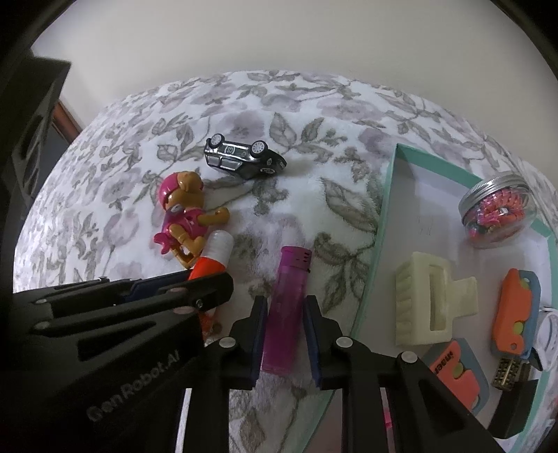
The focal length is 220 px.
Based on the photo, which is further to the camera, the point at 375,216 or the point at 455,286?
the point at 375,216

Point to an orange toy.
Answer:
(516, 314)

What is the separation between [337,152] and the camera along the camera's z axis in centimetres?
17.7

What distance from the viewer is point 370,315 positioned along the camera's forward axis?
0.122 metres

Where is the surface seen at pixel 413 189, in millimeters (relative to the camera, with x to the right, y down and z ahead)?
(109, -47, 151)

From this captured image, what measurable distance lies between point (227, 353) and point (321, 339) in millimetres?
37

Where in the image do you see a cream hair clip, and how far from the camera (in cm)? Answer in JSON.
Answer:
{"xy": [429, 303], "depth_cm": 9.1}

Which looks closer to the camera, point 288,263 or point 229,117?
point 288,263

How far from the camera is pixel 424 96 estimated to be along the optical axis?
0.215 metres

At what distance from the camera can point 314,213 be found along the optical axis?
0.516 feet

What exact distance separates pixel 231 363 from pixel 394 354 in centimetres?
10.1

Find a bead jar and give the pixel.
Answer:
[497,213]

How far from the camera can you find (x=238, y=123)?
20.7 cm

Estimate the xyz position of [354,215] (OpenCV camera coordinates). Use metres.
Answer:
(0.053, -0.022, 0.152)

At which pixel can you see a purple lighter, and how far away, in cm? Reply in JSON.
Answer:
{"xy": [287, 307], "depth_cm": 12.1}

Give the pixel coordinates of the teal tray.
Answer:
[391,195]

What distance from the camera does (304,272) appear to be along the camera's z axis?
132 mm

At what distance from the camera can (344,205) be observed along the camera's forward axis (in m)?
0.157

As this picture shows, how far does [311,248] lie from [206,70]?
44.2cm

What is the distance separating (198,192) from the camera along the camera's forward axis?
0.502 feet

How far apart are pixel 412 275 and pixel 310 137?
0.156 metres

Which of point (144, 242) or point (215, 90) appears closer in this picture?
point (144, 242)
